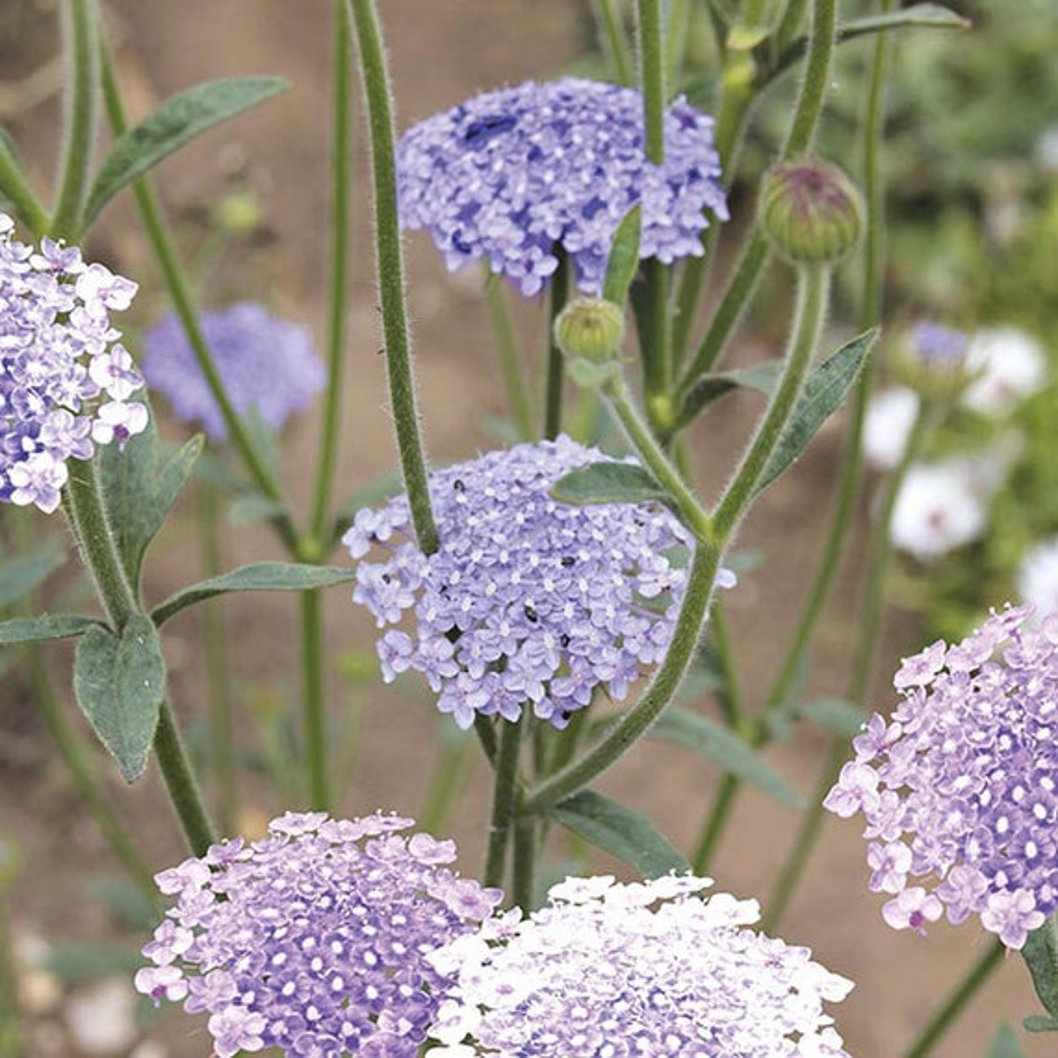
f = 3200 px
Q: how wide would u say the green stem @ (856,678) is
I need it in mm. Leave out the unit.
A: 3
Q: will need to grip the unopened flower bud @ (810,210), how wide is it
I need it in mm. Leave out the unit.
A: 13
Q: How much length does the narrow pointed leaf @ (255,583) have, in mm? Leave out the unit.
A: 27
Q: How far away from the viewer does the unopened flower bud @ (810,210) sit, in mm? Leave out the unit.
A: 379
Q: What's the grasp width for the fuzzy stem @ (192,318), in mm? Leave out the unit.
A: 3
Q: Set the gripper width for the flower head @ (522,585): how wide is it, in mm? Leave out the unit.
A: 48
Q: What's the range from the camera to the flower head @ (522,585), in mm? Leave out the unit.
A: 411
